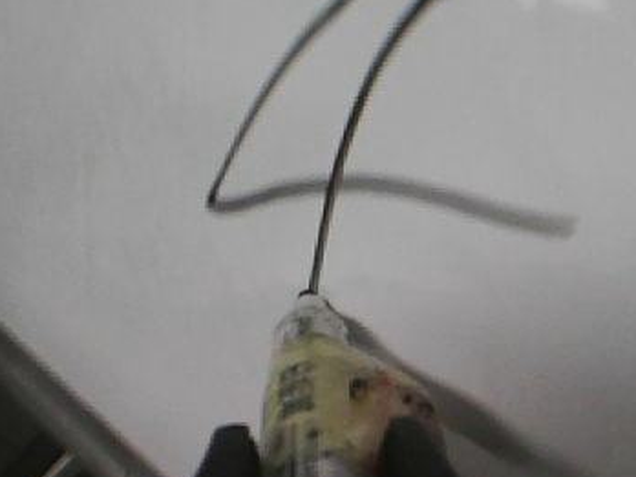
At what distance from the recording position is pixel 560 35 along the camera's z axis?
14.6cm

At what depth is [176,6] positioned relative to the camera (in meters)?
0.219

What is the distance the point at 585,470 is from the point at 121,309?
0.151 meters

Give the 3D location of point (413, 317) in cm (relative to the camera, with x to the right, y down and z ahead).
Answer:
(1.9, 1.6, 17.9)

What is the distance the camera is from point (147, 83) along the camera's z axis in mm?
233

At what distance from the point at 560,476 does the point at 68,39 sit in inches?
7.10

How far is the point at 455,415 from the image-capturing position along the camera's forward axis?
17.6 centimetres

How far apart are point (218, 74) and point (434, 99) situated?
65 mm

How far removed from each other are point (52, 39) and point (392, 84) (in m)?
0.133

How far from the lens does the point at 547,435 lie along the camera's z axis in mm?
161

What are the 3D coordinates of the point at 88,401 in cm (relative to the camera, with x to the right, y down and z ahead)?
(-7.4, 5.3, 28.9)

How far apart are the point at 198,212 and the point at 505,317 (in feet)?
0.306

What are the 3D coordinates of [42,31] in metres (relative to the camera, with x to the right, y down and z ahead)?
(-0.081, -0.061, 0.267)

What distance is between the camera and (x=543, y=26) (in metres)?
0.148

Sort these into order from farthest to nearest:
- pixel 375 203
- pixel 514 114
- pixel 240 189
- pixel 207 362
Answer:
pixel 207 362
pixel 240 189
pixel 375 203
pixel 514 114

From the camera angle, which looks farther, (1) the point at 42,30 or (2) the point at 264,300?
(1) the point at 42,30

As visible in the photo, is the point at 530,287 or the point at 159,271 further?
the point at 159,271

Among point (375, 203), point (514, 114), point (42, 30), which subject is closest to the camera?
point (514, 114)

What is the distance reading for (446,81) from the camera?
0.164 meters

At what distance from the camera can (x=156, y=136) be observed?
0.235 m

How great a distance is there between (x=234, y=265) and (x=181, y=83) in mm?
47

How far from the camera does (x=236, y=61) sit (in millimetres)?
206

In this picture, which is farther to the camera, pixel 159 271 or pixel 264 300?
pixel 159 271
